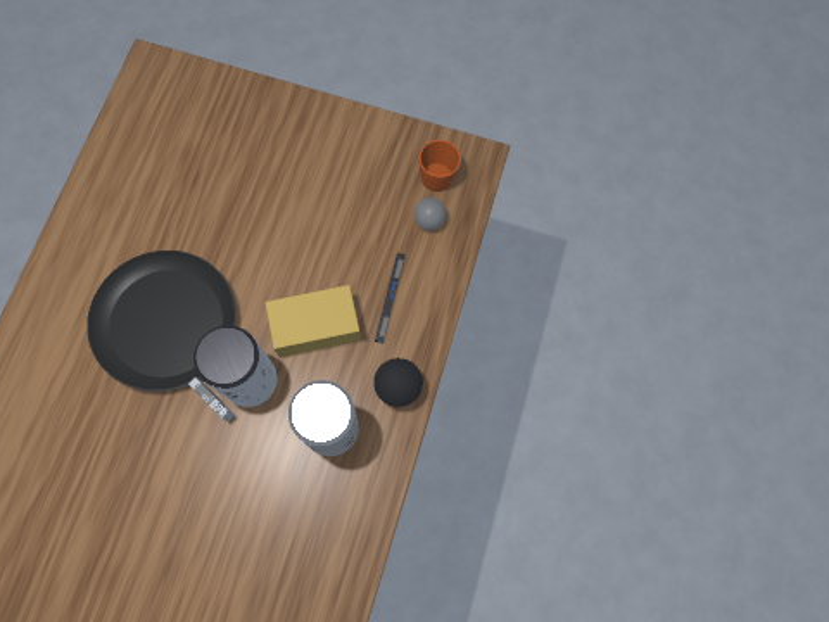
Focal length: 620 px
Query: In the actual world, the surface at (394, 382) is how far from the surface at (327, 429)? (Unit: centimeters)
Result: 11.2 centimeters
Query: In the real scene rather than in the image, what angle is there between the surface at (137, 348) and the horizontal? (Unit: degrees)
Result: 0 degrees
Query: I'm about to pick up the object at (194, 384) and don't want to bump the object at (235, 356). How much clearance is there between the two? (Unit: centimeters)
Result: 0.8 centimeters
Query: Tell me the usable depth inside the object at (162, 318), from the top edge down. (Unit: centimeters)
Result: 1.5 centimeters
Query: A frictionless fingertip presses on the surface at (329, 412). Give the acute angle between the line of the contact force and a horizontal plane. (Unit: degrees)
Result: 90 degrees
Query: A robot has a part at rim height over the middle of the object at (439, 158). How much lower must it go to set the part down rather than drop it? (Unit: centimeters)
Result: 4.3 centimeters
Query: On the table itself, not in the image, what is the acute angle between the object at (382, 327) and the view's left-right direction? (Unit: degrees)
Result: 77 degrees
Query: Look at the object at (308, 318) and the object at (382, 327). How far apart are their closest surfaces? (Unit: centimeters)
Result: 1.7 centimeters
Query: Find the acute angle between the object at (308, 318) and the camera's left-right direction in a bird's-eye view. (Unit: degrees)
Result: 13 degrees
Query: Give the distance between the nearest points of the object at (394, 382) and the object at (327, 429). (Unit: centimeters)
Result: 3.2 centimeters
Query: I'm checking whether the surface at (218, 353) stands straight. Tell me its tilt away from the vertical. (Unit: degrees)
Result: 90 degrees
